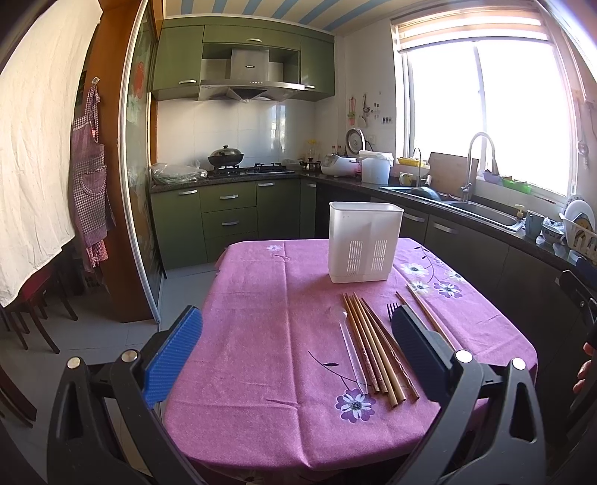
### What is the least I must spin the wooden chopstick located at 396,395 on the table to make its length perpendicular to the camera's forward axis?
About 86 deg

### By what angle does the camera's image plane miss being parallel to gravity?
About 22 deg

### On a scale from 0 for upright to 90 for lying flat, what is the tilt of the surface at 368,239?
About 2 deg

